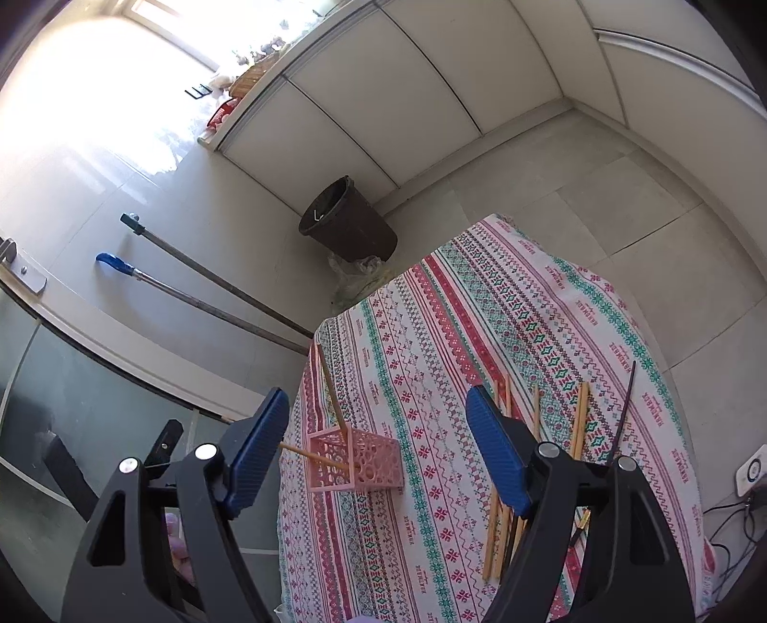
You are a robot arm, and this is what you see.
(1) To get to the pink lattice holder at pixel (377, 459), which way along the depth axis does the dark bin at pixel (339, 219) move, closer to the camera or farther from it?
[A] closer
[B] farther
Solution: [A]
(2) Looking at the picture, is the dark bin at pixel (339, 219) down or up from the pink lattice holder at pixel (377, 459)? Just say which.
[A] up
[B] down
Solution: [A]
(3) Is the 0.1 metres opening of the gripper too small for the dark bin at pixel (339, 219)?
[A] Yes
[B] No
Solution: [A]
